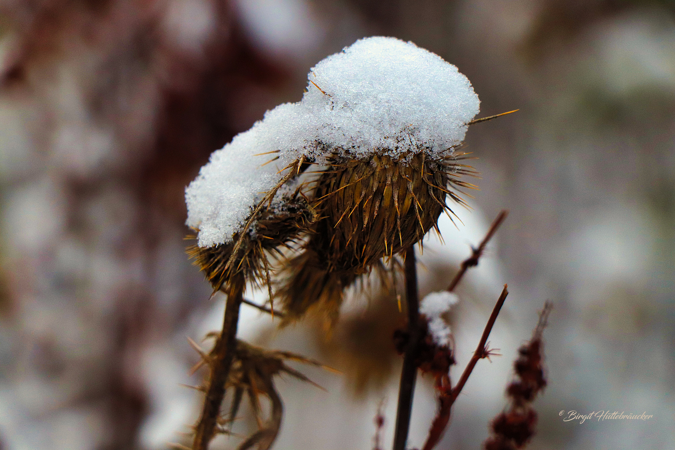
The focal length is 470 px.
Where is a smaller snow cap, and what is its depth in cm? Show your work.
Pixel: (435, 313)
Endpoints: (437, 292), (439, 345)
Size in the image = √((439 - 437)² + (345 - 292)²) = 53 px
Real size ≈ 1.1 cm
Distance = focal length · real size / size in the image = 470 · 1.1 / 53 = 9.8 cm
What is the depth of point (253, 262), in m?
0.082
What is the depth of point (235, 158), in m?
0.093
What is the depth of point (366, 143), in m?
0.076
